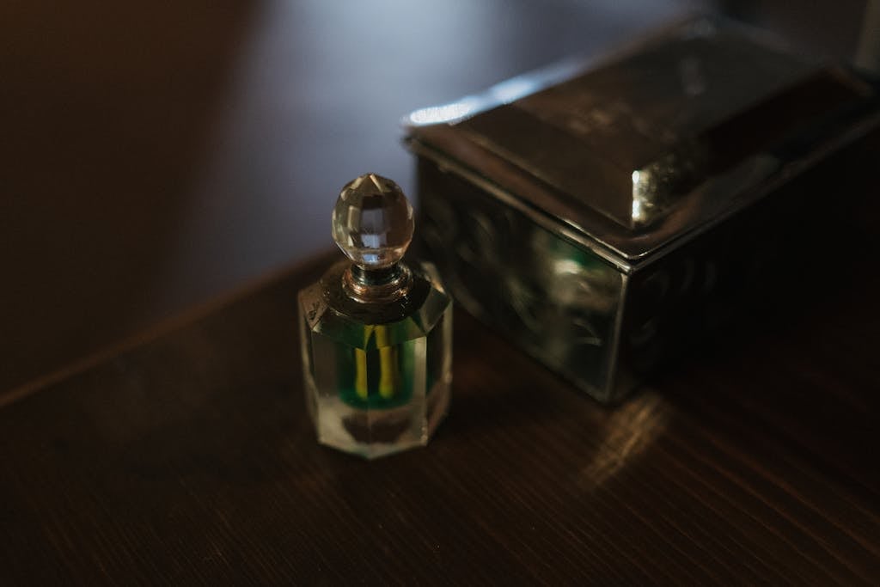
The bottle neck — depth?
Answer: 31cm
How far back from the lens is the faceted glass stopper?
Answer: 29cm
If you stretched a string from the faceted glass stopper at pixel 372,222 straight to the bottle neck at pixel 376,284, how long would it be?
Answer: 2cm
Camera-to-glass perfume bottle range?
Answer: 31cm
